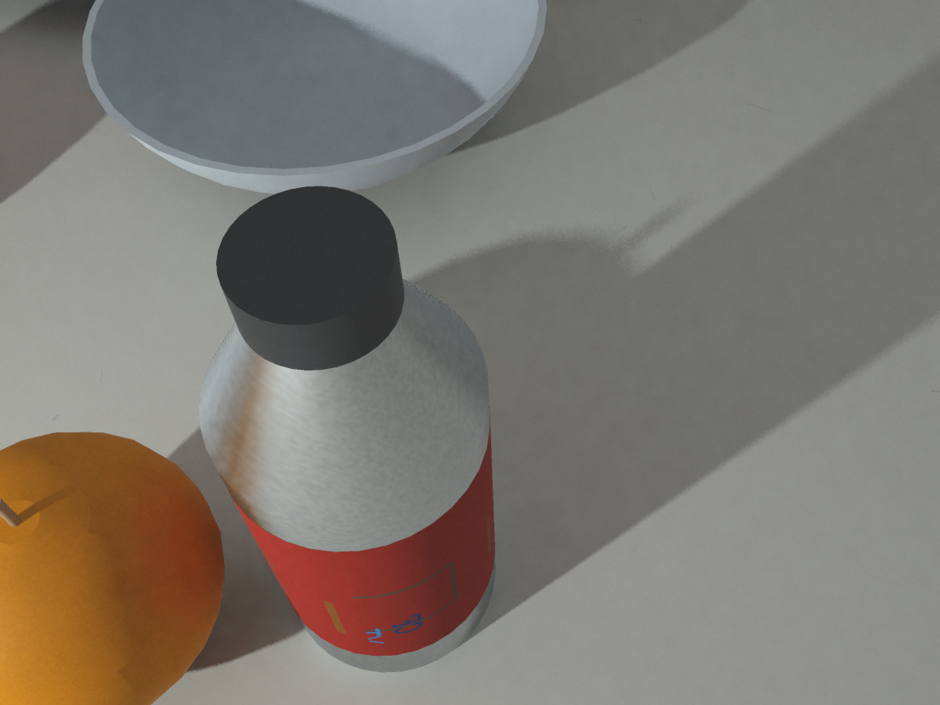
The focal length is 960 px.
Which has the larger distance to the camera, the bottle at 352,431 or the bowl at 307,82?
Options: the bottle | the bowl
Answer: the bowl
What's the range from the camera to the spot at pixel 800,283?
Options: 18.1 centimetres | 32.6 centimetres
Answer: 32.6 centimetres
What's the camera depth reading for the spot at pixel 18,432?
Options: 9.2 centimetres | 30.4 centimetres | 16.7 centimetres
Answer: 30.4 centimetres
